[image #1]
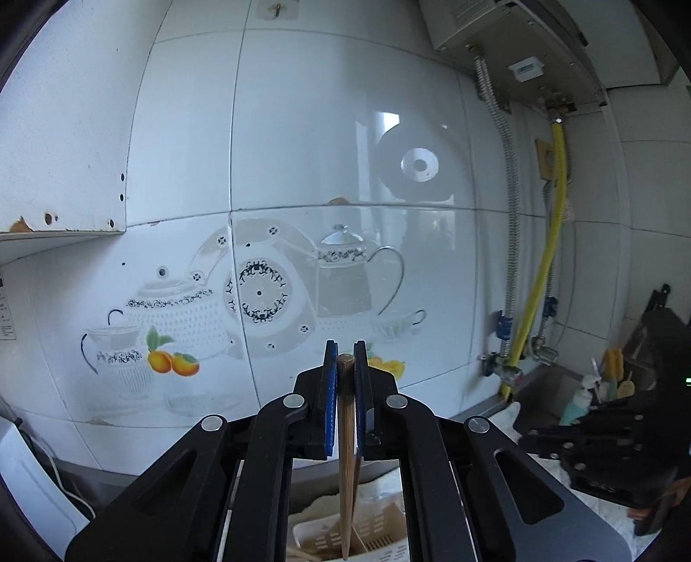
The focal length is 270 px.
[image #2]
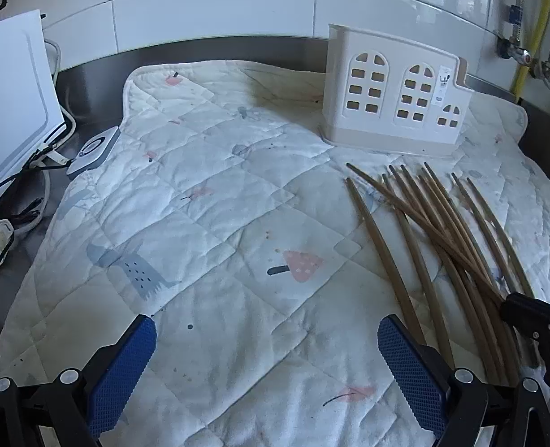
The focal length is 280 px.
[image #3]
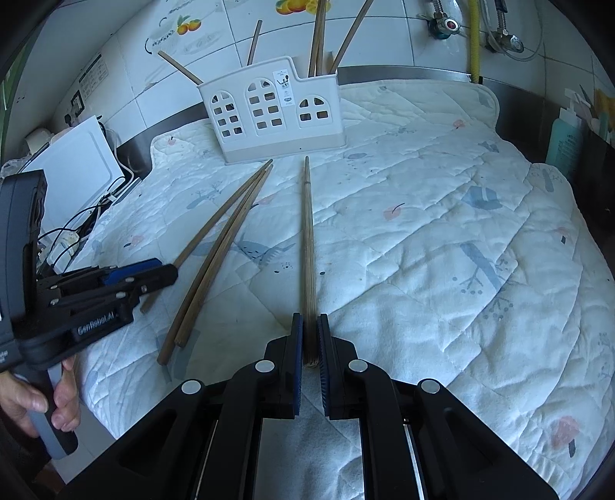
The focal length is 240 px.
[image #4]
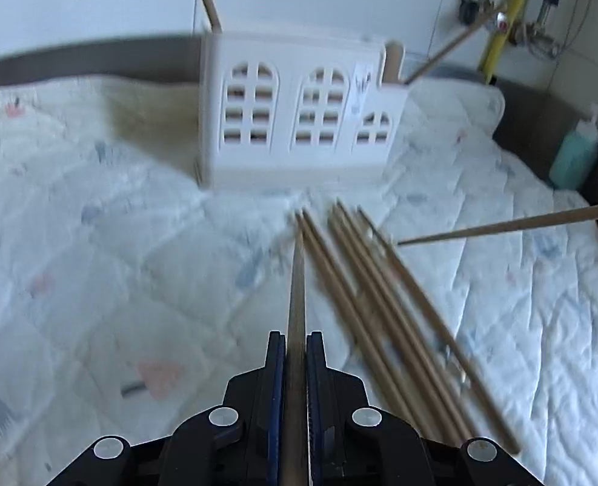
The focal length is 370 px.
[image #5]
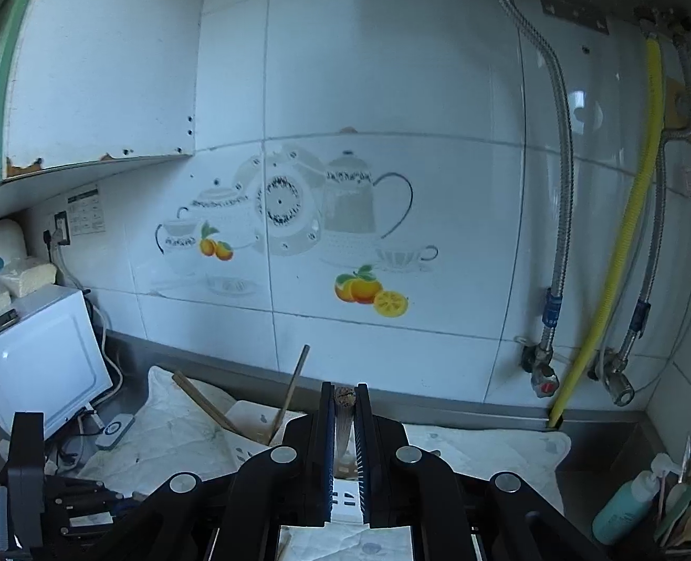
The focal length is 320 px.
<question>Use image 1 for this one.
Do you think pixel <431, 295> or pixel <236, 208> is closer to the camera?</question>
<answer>pixel <236, 208></answer>
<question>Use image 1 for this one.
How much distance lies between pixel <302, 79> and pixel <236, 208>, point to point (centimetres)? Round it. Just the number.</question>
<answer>17</answer>
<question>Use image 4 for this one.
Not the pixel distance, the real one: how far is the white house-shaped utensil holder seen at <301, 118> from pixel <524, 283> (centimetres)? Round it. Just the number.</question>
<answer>25</answer>
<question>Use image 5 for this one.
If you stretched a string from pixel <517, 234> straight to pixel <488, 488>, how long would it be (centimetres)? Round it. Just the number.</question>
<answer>35</answer>
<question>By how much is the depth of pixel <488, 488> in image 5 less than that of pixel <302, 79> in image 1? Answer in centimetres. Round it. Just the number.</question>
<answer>18</answer>
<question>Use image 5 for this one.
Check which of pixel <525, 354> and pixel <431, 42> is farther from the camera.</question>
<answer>pixel <525, 354></answer>
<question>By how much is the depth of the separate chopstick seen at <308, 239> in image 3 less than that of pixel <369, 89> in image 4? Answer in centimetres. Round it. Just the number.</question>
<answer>13</answer>
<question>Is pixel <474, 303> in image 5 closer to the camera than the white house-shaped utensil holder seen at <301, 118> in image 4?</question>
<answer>No</answer>
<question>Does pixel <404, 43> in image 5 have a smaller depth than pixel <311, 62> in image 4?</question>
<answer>No</answer>
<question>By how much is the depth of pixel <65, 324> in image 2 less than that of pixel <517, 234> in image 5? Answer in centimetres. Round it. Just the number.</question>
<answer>21</answer>
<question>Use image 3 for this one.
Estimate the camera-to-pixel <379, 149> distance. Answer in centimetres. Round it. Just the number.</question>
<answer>28</answer>
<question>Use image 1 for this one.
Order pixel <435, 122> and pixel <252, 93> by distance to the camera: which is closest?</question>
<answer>pixel <252, 93></answer>
